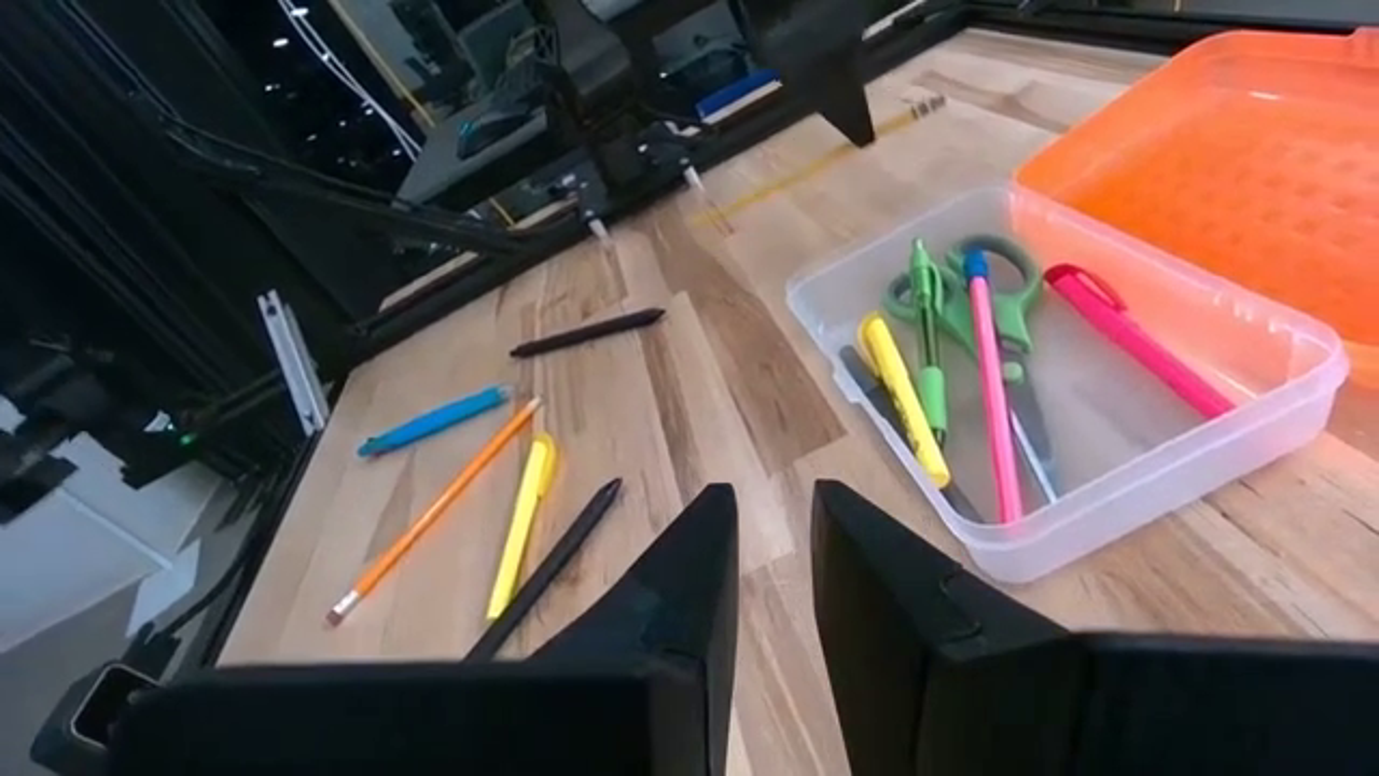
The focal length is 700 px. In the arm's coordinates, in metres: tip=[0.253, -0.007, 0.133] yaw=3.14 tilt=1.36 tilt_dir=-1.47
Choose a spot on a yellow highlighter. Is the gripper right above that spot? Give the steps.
Yellow highlighter: at (539, 473)
Going straight down, the gripper lands: below the image
Gap right in the image ~ -0.184 m
Gap up in the image ~ 0.235 m
Image right, in the arm's axes = (cos(yaw), sin(yaw)) = (cos(3.14), sin(3.14)) = (-1.000, 0.002)
Image up, in the arm's axes = (-sin(yaw), cos(yaw)) = (-0.002, -1.000)
Move = gap right * image right + gap up * image up = -0.184 * (-1.000, 0.002) + 0.235 * (-0.002, -1.000) = (0.184, -0.235) m
Target = tip + move = (0.253, -0.007) + (0.184, -0.235) = (0.437, -0.242) m
Length of the move = sqrt(0.184**2 + (-0.235)**2) = 0.298 m
Lined up (within 0.02 m)? 0.298 >= 0.02, so no
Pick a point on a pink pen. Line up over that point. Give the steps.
Pink pen: at (1080, 287)
Going straight down, the gripper lands: below the image
Gap right in the image ~ 0.116 m
Gap up in the image ~ 0.205 m
Image right, in the arm's axes = (cos(yaw), sin(yaw)) = (cos(3.14), sin(3.14)) = (-1.000, 0.002)
Image up, in the arm's axes = (-sin(yaw), cos(yaw)) = (-0.002, -1.000)
Move = gap right * image right + gap up * image up = 0.116 * (-1.000, 0.002) + 0.205 * (-0.002, -1.000) = (-0.116, -0.205) m
Target = tip + move = (0.253, -0.007) + (-0.116, -0.205) = (0.137, -0.212) m
Length of the move = sqrt((-0.116)**2 + (-0.205)**2) = 0.236 m
Lined up already (within 0.02 m)? 0.236 >= 0.02, so no
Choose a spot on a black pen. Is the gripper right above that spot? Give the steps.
Black pen: at (638, 320)
Going straight down, the gripper lands: below the image
Gap right in the image ~ -0.126 m
Gap up in the image ~ 0.371 m
Image right, in the arm's axes = (cos(yaw), sin(yaw)) = (cos(3.14), sin(3.14)) = (-1.000, 0.002)
Image up, in the arm's axes = (-sin(yaw), cos(yaw)) = (-0.002, -1.000)
Move = gap right * image right + gap up * image up = -0.126 * (-1.000, 0.002) + 0.371 * (-0.002, -1.000) = (0.125, -0.371) m
Target = tip + move = (0.253, -0.007) + (0.125, -0.371) = (0.378, -0.378) m
Length of the move = sqrt(0.125**2 + (-0.371)**2) = 0.391 m
Lined up (within 0.02 m)? 0.391 >= 0.02, so no
